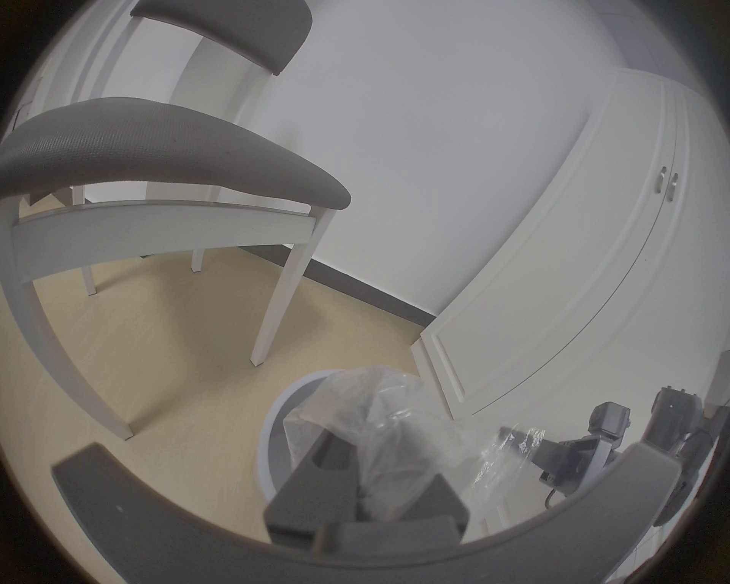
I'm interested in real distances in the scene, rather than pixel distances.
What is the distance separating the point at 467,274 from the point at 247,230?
99.1cm

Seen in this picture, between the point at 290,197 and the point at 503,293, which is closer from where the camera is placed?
the point at 290,197

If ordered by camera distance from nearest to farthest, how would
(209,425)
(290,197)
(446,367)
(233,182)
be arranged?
(233,182)
(290,197)
(209,425)
(446,367)

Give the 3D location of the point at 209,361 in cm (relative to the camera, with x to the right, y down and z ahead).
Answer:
(-35.0, 15.6, 36.0)

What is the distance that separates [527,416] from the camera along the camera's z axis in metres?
0.346

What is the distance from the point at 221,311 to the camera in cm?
47.3

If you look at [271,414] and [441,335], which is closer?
[271,414]

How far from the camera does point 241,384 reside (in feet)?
1.214

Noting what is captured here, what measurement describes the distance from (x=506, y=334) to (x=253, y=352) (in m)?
0.683

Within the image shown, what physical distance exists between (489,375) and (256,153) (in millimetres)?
683

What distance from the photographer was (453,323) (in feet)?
2.282

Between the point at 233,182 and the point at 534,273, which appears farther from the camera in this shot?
the point at 534,273

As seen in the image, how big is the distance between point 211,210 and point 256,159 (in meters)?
0.055

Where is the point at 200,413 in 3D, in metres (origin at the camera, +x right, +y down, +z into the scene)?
(-0.316, 0.236, 0.272)

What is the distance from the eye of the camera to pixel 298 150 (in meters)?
0.553

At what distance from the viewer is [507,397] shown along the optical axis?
0.418 meters

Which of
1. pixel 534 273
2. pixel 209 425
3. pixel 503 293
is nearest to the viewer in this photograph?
pixel 209 425

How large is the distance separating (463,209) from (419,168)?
0.256 metres

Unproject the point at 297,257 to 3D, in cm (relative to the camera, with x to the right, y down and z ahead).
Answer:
(-10.2, -5.3, 28.7)

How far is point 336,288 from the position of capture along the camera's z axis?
0.890 m

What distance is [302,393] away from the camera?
0.224m

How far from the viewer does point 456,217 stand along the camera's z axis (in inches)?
29.56

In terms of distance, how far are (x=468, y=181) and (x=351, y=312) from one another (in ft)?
2.382
